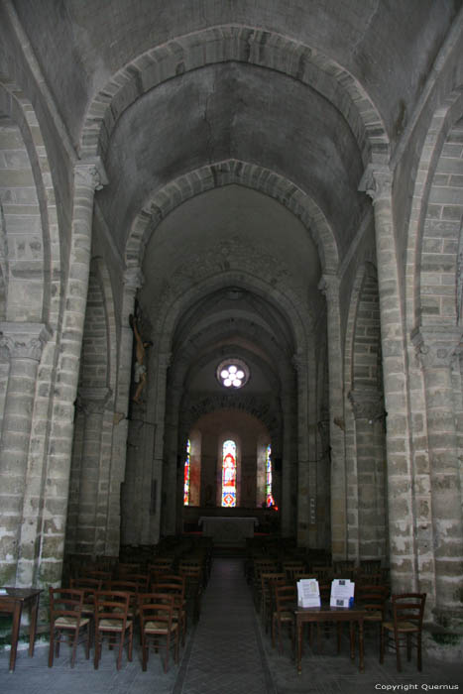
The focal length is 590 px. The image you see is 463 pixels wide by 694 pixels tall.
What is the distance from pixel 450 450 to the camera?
27.3 feet

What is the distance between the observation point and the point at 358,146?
11.6 metres

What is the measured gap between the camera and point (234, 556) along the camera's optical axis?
22766mm

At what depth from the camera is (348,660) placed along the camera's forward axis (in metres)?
7.54

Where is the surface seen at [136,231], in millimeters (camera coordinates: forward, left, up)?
(15047, 2443, 2964)

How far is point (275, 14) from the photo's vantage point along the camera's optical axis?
437 inches

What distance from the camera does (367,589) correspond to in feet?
27.4

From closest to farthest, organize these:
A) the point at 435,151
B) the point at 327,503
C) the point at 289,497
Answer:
the point at 435,151, the point at 327,503, the point at 289,497

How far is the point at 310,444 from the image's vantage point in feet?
60.6

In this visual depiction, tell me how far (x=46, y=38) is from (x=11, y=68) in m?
1.54

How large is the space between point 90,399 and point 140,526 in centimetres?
602

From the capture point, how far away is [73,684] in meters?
6.32

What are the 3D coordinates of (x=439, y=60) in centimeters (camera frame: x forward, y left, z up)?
(807, -287, 394)

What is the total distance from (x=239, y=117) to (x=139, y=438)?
9927 mm

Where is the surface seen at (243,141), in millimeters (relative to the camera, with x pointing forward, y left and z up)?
(15164, -308, 5321)

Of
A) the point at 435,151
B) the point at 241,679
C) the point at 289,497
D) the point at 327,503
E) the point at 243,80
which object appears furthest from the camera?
the point at 289,497

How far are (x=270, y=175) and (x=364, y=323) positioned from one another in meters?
5.05

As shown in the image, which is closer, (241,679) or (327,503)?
(241,679)

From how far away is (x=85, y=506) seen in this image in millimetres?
12984

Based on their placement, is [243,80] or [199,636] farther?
[243,80]

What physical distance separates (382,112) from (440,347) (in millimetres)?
4738

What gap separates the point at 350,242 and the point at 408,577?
782cm

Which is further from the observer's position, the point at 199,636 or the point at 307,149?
the point at 307,149
